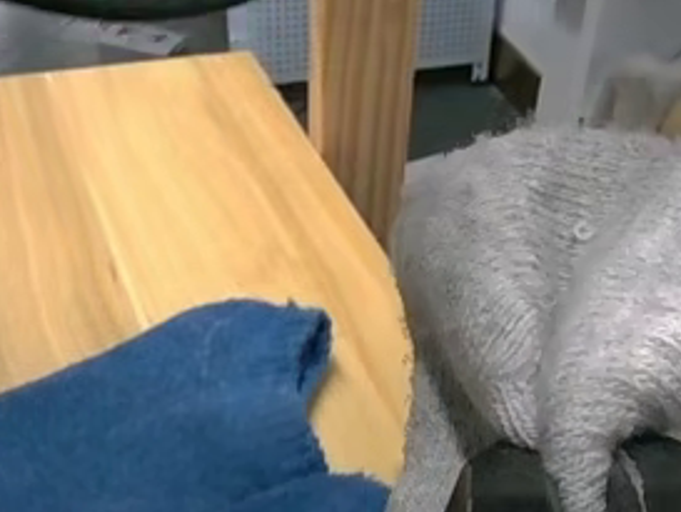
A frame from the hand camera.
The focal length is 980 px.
the surface at (679, 438) z-depth	86 millimetres
the surface at (188, 81) z-depth	546 millimetres
the surface at (180, 378) z-depth	355 millimetres
the surface at (263, 393) z-depth	345 millimetres
the surface at (168, 405) z-depth	344 millimetres
the surface at (472, 503) z-depth	77 millimetres
